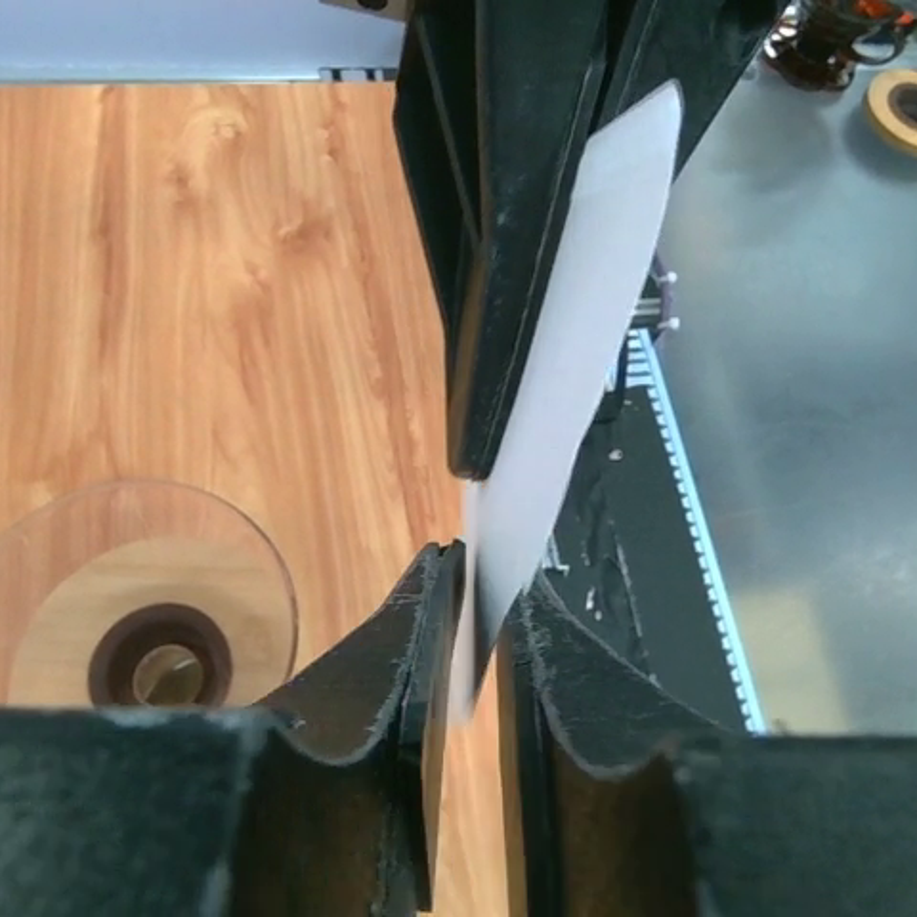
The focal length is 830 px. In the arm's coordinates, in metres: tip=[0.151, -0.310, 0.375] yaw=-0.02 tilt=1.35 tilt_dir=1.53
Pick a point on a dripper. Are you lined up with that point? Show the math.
Dripper: at (125, 621)
Going straight down, the gripper lands at: (473, 562)
Error right in the image ≈ -0.128 m
Error up in the image ≈ 0.044 m, ignoring height (the point only appears below the landing spot because of the viewpoint)
Image right, in the arm's axes = (cos(yaw), sin(yaw)) = (cos(-0.02), sin(-0.02)) = (1.000, -0.020)
Image up, in the arm's axes = (-sin(yaw), cos(yaw)) = (0.020, 1.000)
Move = error right · image right + error up · image up = -0.128 · (1.000, -0.020) + 0.044 · (0.020, 1.000) = (-0.127, 0.047) m
Goal = tip + move = (0.151, -0.310) + (-0.127, 0.047) = (0.024, -0.263) m
Distance to move = √((-0.127)² + 0.047²) = 0.135 m
Lined up (within 0.02 m)? 0.135 ≥ 0.02, so no
